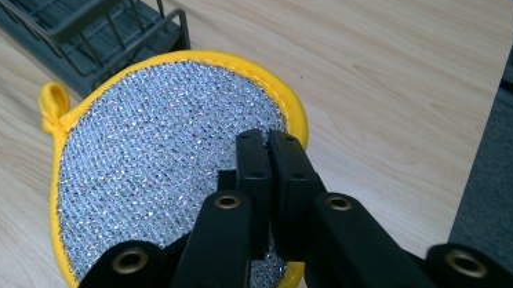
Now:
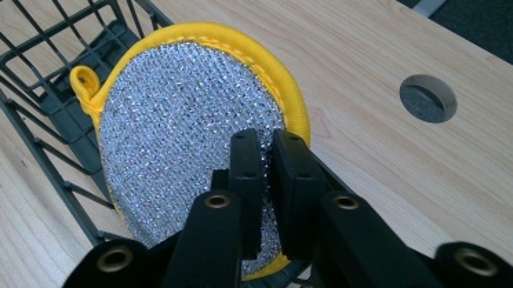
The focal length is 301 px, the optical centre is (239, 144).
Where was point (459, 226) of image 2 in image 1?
[299, 36]
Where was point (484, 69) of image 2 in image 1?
out of view
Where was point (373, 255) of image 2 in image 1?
on the gripper
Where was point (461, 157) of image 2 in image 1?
out of view
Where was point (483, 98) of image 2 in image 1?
out of view
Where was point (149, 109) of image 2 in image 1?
moved
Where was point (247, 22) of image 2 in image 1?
out of view
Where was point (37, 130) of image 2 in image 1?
out of view
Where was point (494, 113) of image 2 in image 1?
out of view
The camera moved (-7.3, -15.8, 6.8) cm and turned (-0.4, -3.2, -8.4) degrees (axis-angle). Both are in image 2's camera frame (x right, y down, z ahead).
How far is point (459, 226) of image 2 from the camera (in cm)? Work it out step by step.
Same point in image 1: (299, 36)
Lens distortion: small
Corrected for the turn = (299, 36) rotated by (0.4, 3.2, 8.4) degrees = (332, 43)
Shift in y = 43 - 226 = -183 px
Pixels from centre = 43 - 144 = -101 px
Depth = (focal length · move down - pixels from centre · move ahead) / shift = (301 · (-15.8) - (-101) · 6.8) / (-183) = (-4755.8 - (-686.8)) / (-183) = -4069 / (-183) = 22.2 cm
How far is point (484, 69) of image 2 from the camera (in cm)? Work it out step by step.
Same point in image 1: out of view, so can't triangulate
Estimated depth ≈ 27.6 cm
